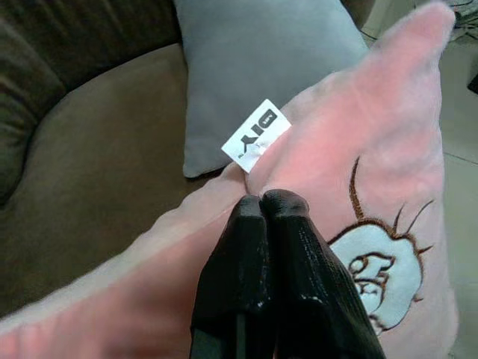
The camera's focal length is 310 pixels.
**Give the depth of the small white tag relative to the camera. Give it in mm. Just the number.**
152

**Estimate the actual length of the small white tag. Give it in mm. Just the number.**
33

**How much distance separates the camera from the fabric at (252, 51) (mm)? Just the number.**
327

